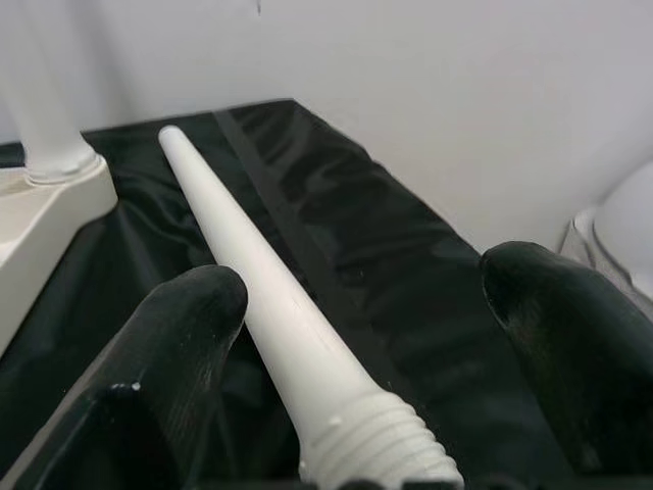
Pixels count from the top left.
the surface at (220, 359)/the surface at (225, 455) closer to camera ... surface at (220, 359)
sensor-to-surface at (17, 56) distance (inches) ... 10.9
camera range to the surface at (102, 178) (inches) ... 13.2
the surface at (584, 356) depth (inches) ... 2.6
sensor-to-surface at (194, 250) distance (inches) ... 11.9
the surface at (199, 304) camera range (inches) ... 3.0
